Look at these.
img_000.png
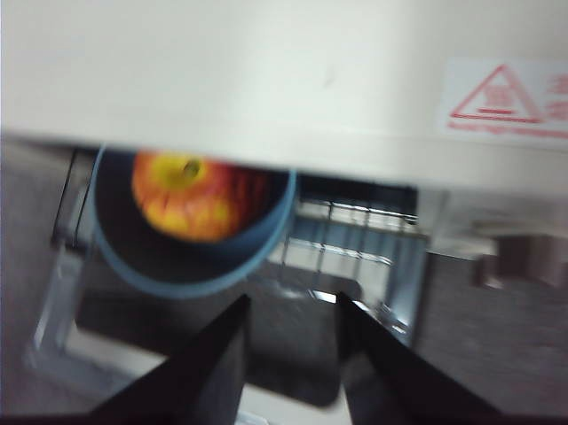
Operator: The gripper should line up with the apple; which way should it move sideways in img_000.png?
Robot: left
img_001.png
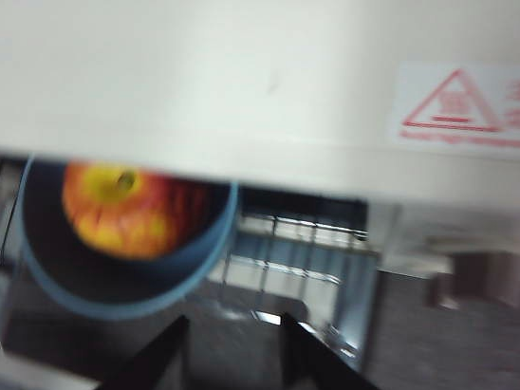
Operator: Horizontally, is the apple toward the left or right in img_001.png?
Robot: left
